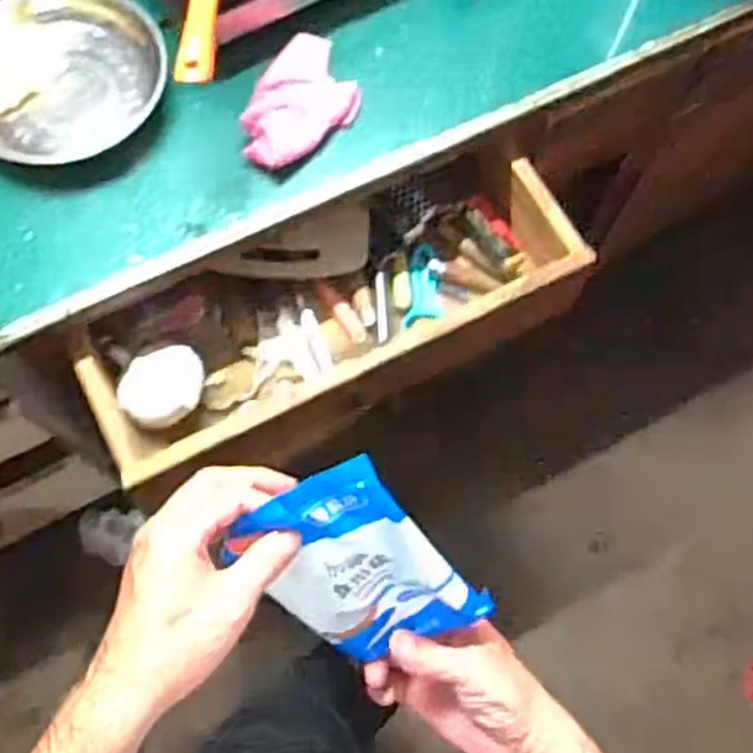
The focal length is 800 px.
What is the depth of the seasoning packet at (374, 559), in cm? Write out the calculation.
Edges: (302, 480), (439, 636)
Physical size ≈ 12.6 cm
Size in the image = √((439 − 302)² + (636 − 480)²) = 208 px
Distance = focal length × physical size / size in the image = 800 × 12.6 / 208 = 48.5 cm
